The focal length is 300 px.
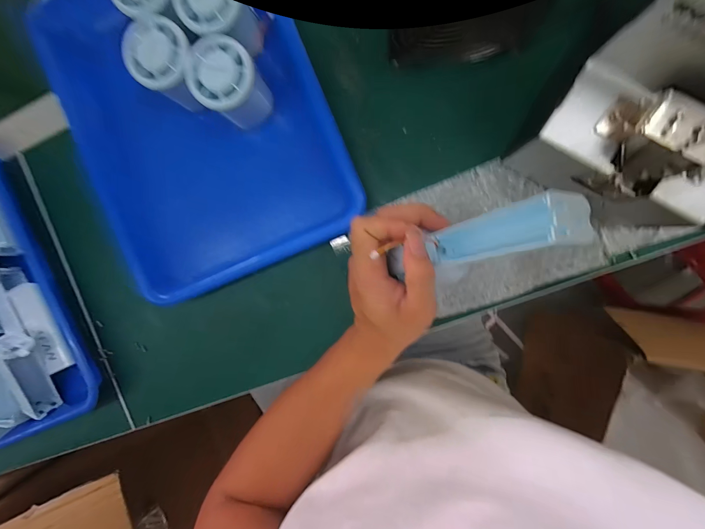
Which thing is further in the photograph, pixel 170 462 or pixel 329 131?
pixel 170 462

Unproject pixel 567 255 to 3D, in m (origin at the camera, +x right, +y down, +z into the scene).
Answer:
(0.201, -0.008, 0.282)

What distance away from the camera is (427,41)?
27.1 cm

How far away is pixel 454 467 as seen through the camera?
240mm

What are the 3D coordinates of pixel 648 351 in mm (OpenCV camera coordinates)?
(545, 160, 556)

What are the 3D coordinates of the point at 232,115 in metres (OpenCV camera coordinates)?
(-0.116, -0.144, 0.291)

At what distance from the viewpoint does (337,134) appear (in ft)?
0.921

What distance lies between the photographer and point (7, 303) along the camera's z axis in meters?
0.328

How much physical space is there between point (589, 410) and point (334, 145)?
0.732 meters

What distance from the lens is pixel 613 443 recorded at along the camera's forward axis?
0.795m

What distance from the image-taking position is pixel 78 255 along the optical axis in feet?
1.171

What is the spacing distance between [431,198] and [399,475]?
0.804 feet

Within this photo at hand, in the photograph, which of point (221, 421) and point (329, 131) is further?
point (221, 421)

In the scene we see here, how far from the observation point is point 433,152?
291 millimetres

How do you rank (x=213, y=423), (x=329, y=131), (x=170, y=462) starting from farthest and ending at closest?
(x=213, y=423) → (x=170, y=462) → (x=329, y=131)

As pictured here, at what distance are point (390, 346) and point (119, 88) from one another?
1.287ft

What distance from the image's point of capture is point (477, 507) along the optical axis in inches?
8.05

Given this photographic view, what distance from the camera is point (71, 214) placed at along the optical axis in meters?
0.361

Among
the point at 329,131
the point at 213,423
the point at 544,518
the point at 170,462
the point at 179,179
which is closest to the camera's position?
the point at 544,518

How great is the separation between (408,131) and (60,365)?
1.452 ft

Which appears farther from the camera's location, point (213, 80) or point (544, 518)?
point (213, 80)

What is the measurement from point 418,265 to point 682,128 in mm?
170

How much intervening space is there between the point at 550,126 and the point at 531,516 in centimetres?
25.2
